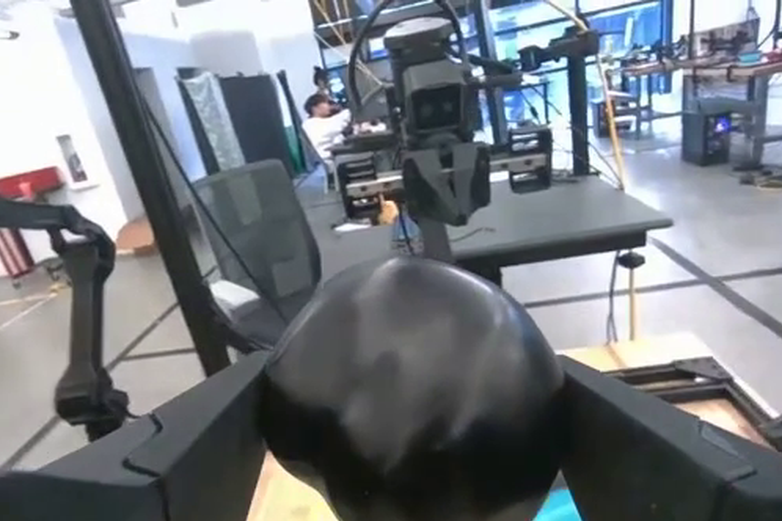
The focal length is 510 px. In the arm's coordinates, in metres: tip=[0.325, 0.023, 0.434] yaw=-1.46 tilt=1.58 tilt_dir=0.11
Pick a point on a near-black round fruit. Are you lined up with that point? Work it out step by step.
Near-black round fruit: pixel (412, 391)
Where the gripper would land, going straight down: (418, 372)
Error right in the image ≈ -0.002 m
Error up in the image ≈ -0.028 m
Image right, in the arm's axes = (cos(yaw), sin(yaw)) = (cos(-1.46), sin(-1.46)) = (0.111, -0.994)
Image up, in the arm's axes = (-sin(yaw), cos(yaw)) = (0.994, 0.111)
Move = error right · image right + error up · image up = -0.002 · (0.111, -0.994) + (-0.028) · (0.994, 0.111) = (-0.028, -0.001) m
New position = tip + move = (0.325, 0.023) + (-0.028, -0.001) = (0.297, 0.022) m
Distance to move = √((-0.028)² + (-0.001)²) = 0.028 m
Lined up (within 0.02 m)? 0.028 ≥ 0.02, so no
